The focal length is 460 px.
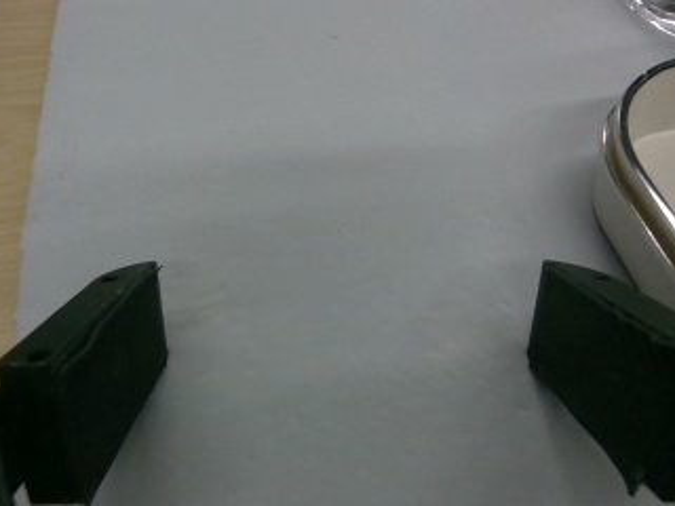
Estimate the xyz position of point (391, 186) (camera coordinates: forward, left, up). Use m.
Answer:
(0.112, -0.013, 0.016)

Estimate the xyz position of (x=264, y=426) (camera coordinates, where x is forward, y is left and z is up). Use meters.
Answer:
(0.083, 0.013, -0.032)

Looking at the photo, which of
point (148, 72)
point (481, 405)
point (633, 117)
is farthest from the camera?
point (148, 72)

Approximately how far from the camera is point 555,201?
125 mm

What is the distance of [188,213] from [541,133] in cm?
10.3

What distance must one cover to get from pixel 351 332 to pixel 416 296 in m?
0.016

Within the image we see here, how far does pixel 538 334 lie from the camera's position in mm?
88

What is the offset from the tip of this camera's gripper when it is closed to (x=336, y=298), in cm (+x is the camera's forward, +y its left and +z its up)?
(-1.7, 0.4, -0.3)

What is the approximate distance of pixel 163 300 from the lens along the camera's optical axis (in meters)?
0.093

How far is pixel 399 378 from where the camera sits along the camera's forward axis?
89 mm

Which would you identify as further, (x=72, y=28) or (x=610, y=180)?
(x=72, y=28)

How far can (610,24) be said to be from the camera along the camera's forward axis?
0.536 feet

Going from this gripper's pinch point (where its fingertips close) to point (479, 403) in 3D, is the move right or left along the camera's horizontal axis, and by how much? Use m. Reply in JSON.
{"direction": "right", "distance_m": 0.023}

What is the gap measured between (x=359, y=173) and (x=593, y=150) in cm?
7.1

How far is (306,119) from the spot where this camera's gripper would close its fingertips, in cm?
5.3

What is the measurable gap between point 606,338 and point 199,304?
0.240ft

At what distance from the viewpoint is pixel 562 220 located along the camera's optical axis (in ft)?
0.402

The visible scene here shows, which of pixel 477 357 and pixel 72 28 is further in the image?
pixel 72 28

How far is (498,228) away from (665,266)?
37mm

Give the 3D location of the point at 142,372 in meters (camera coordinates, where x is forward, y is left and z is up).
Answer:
(0.078, 0.034, -0.021)

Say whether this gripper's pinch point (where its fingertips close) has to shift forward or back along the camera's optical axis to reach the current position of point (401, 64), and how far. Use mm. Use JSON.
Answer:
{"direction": "forward", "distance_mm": 36}

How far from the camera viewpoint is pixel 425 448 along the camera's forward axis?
0.083 meters

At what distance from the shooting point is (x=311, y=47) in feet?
0.496

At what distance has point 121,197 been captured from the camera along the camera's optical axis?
0.115 metres

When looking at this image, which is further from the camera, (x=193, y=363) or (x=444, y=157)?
(x=444, y=157)

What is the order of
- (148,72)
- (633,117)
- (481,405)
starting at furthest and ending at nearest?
(148,72) → (633,117) → (481,405)

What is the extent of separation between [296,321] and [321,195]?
32mm
